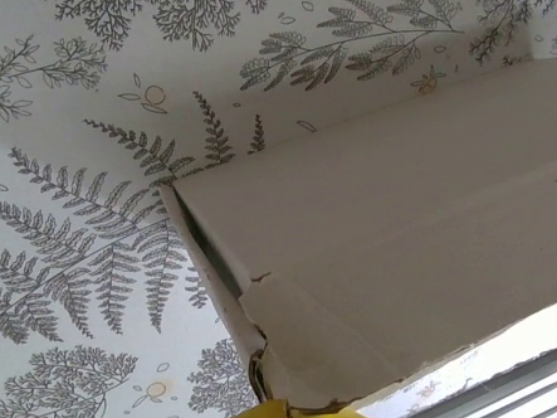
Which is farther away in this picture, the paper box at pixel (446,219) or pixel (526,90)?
pixel (526,90)
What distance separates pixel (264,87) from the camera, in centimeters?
21.1 centimeters
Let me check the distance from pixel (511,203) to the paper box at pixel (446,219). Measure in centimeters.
1.9 centimeters
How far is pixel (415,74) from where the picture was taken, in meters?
0.235 meters
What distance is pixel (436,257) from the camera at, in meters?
0.118 meters
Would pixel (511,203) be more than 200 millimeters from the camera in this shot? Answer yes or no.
no
